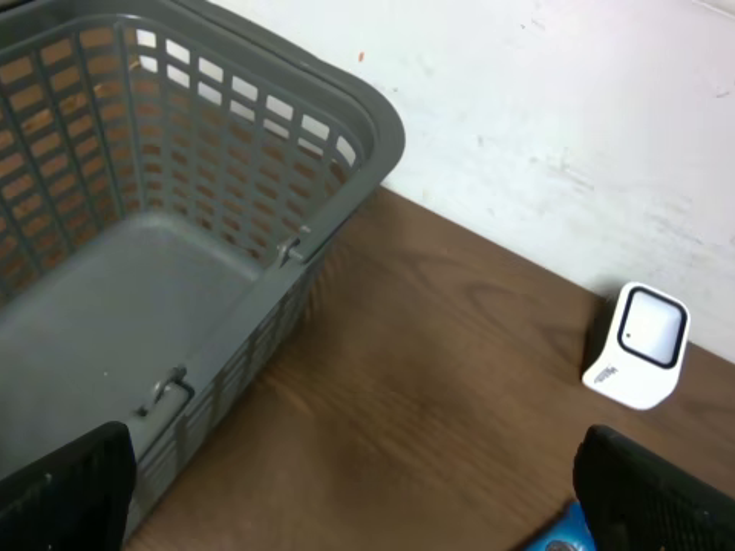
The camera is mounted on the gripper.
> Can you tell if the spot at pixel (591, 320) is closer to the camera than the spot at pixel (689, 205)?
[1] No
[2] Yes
[1]
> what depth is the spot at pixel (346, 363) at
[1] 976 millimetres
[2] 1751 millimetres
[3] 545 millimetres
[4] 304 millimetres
[3]
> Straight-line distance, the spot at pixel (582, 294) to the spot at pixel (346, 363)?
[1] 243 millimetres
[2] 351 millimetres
[2]
